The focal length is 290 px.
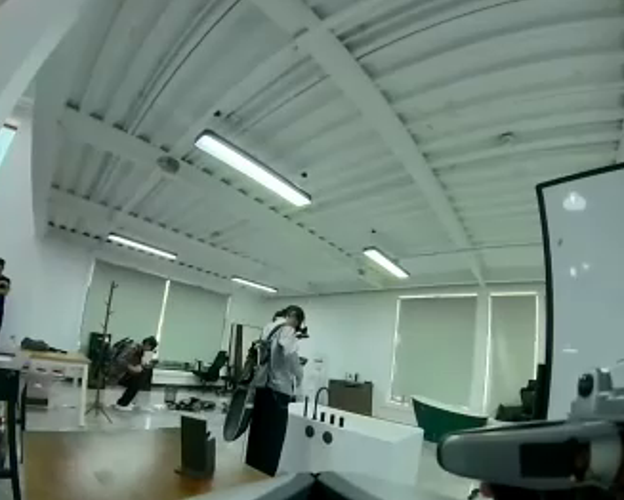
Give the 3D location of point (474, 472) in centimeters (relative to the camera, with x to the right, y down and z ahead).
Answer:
(9.6, 12.1, 12.0)

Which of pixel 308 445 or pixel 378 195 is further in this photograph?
pixel 378 195

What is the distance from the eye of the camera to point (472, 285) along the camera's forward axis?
14.577ft

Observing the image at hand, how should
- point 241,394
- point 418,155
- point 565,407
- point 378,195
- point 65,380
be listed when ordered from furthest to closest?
point 65,380
point 378,195
point 418,155
point 241,394
point 565,407

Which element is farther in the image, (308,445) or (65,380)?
(65,380)

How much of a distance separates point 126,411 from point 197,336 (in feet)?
5.882

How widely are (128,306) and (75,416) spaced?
2.237 metres

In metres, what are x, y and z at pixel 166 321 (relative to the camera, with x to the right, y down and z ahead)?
(-2.483, 1.129, 4.479)

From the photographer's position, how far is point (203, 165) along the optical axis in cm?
295.0

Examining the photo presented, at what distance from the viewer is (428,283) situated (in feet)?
15.398

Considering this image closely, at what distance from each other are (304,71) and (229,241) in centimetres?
326.5

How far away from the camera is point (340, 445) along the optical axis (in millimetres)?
1901

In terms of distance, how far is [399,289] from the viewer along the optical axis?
4.872 meters

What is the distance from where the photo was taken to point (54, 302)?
3854 mm

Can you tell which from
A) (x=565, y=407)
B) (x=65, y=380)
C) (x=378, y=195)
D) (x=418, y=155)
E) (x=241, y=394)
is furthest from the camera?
(x=65, y=380)

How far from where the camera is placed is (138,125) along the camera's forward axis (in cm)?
241.9

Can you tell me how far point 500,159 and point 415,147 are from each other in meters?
0.757

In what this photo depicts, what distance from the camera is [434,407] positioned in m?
3.676

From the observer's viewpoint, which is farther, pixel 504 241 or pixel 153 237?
pixel 153 237

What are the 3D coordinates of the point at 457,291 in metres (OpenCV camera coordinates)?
(2.415, 0.597, 4.517)

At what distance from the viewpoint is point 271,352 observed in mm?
2009

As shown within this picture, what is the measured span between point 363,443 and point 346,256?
9.890ft

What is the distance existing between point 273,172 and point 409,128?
1.122m
